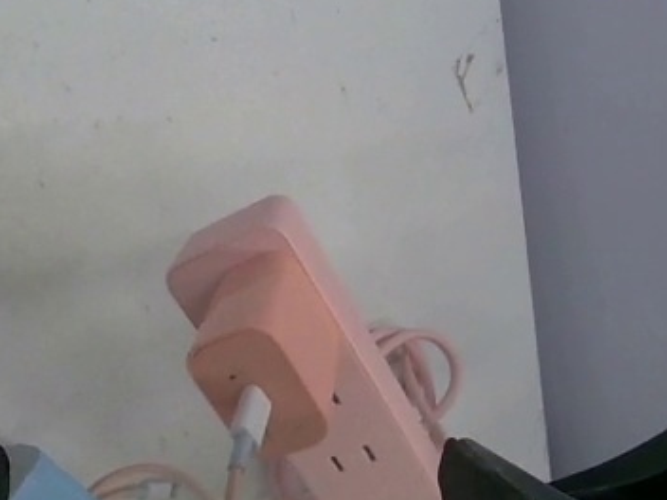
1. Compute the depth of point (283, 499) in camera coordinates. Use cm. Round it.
~41 cm.
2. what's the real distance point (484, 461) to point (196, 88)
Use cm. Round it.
~29 cm.
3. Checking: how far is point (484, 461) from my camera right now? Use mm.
~124 mm.
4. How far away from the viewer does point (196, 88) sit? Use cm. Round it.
~38 cm.
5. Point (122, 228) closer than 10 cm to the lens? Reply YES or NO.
NO.
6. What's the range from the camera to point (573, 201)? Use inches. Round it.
~29 in.
